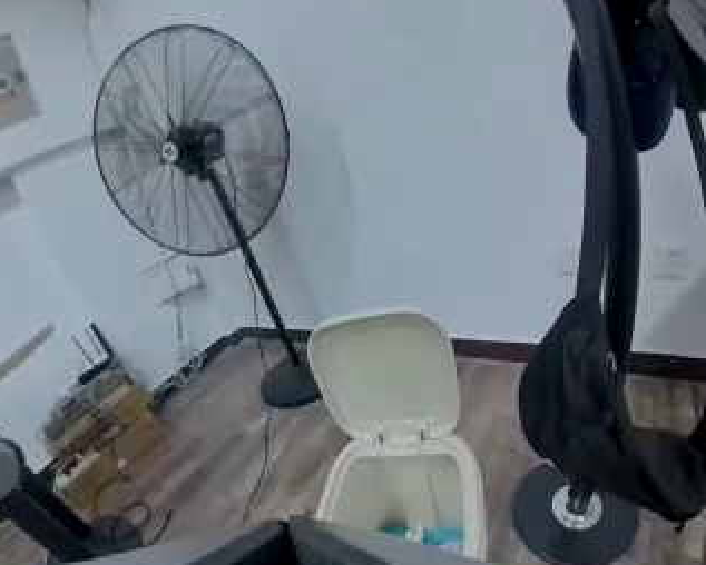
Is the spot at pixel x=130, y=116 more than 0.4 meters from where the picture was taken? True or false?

True

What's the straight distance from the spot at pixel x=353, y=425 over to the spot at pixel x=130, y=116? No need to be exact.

123 centimeters

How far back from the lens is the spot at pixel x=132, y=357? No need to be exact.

165 centimeters

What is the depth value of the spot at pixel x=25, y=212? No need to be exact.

128 centimeters

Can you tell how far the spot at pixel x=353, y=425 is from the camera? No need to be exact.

51 centimeters

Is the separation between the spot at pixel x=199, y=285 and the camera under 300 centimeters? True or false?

True

